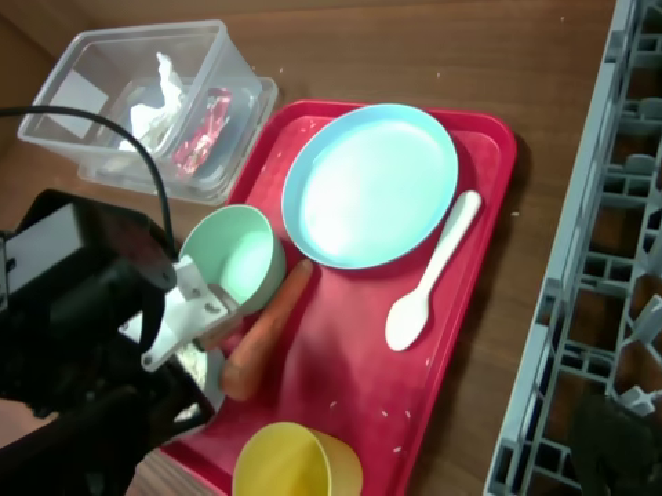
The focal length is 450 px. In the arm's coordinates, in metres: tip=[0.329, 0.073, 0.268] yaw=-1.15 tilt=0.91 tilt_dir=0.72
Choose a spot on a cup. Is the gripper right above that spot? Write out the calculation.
Cup: at (297, 462)
Spot straight below the gripper: (489, 440)
Offset right in the image ~ -0.141 m
Offset up in the image ~ -0.016 m
Image right, in the arm's axes = (cos(yaw), sin(yaw)) = (cos(-1.15), sin(-1.15)) = (0.408, -0.913)
Image up, in the arm's axes = (-sin(yaw), cos(yaw)) = (0.913, 0.408)
Move = offset right * image right + offset up * image up = -0.141 * (0.408, -0.913) + (-0.016) * (0.913, 0.408) = (-0.072, 0.122) m
Target = tip + move = (0.329, 0.073) + (-0.072, 0.122) = (0.257, 0.195) m
Length of the move = sqrt((-0.072)**2 + 0.122**2) = 0.142 m
Lined up (within 0.02 m)? 0.142 >= 0.02, so no
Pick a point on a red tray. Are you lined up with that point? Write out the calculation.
Red tray: at (349, 387)
Spot straight below the gripper: (489, 440)
Offset right in the image ~ -0.112 m
Offset up in the image ~ 0.043 m
Image right, in the arm's axes = (cos(yaw), sin(yaw)) = (cos(-1.15), sin(-1.15)) = (0.408, -0.913)
Image up, in the arm's axes = (-sin(yaw), cos(yaw)) = (0.913, 0.408)
Move = offset right * image right + offset up * image up = -0.112 * (0.408, -0.913) + 0.043 * (0.913, 0.408) = (-0.006, 0.120) m
Target = tip + move = (0.329, 0.073) + (-0.006, 0.120) = (0.323, 0.193) m
Length of the move = sqrt((-0.006)**2 + 0.120**2) = 0.120 m
Lined up (within 0.02 m)? 0.120 >= 0.02, so no
